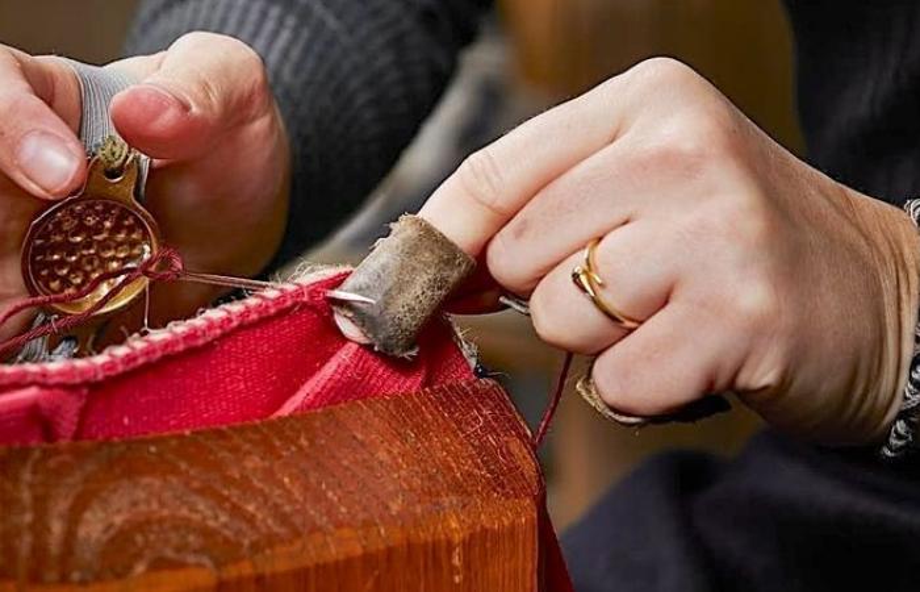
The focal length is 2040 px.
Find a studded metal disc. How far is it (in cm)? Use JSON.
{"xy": [90, 246], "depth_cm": 50.6}
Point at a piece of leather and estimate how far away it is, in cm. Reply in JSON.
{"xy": [404, 284], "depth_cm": 45.2}
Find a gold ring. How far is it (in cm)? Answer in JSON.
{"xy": [594, 286], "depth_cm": 46.6}
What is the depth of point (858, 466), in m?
0.58
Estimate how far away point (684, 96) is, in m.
0.47
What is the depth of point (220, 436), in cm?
40.3
